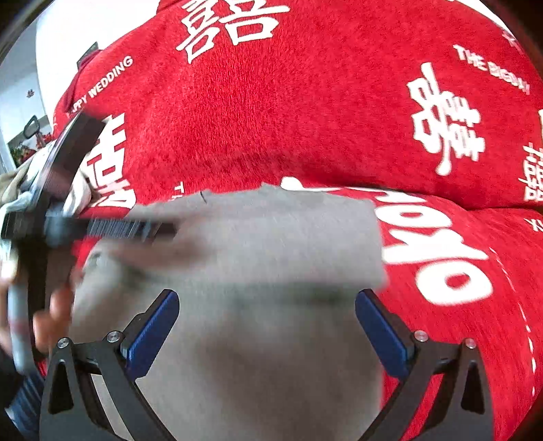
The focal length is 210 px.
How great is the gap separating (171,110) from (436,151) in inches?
20.14

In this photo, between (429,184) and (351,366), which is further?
(429,184)

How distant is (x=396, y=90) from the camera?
254mm

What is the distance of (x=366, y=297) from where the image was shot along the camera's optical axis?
3.66 inches

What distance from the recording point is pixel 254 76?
30.2 cm

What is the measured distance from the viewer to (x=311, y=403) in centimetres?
10.2

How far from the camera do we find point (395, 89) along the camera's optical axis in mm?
254

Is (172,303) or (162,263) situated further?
(162,263)

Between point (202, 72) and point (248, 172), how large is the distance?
230 mm

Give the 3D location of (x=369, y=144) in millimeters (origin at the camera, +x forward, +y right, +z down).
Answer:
(296, 156, -123)

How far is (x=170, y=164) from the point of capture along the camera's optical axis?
410mm

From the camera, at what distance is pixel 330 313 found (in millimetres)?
158

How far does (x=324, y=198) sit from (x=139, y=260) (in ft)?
0.929

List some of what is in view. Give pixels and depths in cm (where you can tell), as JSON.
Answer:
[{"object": "pale wall", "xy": [66, 35]}, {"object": "small grey knit garment", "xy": [272, 258], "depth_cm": 22.7}, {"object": "red cover", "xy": [289, 117], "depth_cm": 31.1}]

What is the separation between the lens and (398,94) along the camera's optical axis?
10.04 inches

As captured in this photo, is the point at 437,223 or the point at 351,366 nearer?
the point at 351,366

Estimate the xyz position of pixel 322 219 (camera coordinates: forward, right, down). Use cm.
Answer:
(27.0, 6.7, -0.1)

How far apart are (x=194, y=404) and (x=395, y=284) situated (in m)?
0.211
